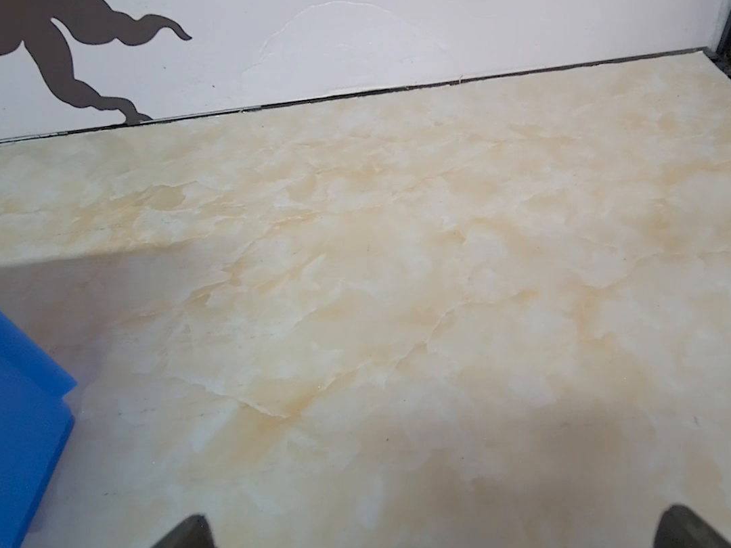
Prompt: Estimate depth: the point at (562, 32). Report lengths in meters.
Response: approx. 0.386m

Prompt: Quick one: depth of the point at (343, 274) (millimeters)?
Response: approx. 264mm

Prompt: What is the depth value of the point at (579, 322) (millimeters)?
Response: approx. 210mm

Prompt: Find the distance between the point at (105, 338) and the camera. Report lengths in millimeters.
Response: approx. 271mm

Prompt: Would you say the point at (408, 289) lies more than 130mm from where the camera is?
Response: yes

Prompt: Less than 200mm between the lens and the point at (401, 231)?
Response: no

